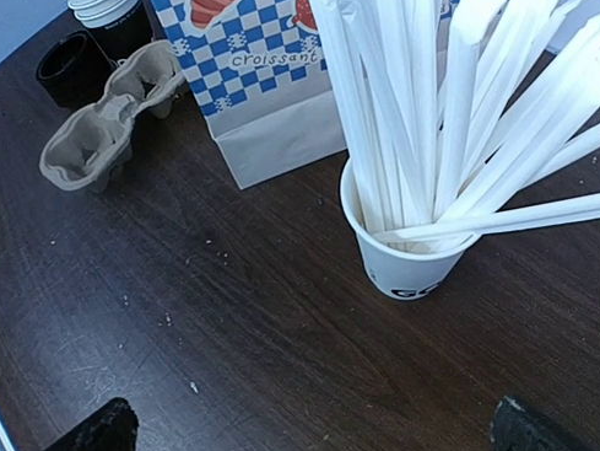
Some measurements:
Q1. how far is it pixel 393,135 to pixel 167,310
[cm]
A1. It comes to 23.8 cm.

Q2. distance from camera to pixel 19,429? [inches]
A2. Depth: 11.5 in.

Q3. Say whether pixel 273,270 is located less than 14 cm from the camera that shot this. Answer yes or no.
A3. no

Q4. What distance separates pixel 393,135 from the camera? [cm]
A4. Pixel 393,135 sits about 18.7 cm away.

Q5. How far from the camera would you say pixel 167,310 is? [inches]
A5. Maybe 13.0 in.

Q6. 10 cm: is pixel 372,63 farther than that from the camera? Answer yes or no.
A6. yes

